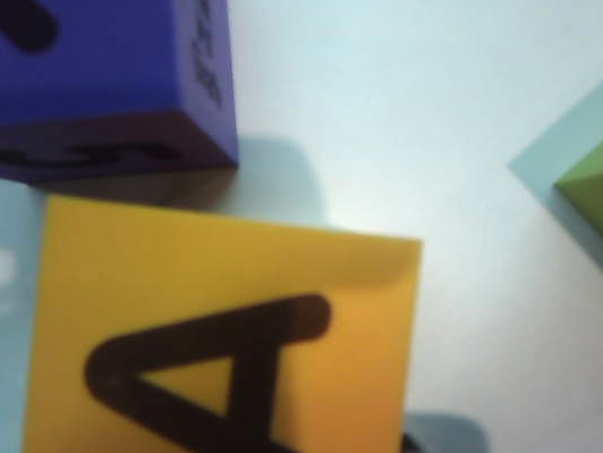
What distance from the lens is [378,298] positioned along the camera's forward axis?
63 millimetres

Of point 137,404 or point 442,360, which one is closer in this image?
point 137,404

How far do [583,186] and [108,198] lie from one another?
9.9cm

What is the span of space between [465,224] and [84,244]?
0.260 feet

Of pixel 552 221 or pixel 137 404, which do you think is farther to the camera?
pixel 552 221

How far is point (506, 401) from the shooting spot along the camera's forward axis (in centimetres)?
11.1

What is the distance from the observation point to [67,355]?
6.3 centimetres

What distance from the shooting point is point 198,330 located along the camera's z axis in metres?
0.063

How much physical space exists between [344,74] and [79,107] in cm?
6.4

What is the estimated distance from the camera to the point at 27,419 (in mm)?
63

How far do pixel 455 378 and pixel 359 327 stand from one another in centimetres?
5.9

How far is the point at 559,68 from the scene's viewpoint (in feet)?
0.372

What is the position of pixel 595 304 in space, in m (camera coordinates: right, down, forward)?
(0.063, 0.017, 0.111)

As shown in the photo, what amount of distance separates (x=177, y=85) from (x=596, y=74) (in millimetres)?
93

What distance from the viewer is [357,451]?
0.206 feet

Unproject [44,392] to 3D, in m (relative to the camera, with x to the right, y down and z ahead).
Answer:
(-0.032, 0.021, 0.063)

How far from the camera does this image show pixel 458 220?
4.43 inches

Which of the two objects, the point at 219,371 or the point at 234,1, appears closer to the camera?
the point at 219,371

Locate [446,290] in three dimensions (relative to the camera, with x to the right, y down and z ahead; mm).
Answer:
(31, 14, 112)

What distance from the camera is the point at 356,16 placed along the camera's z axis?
0.115m
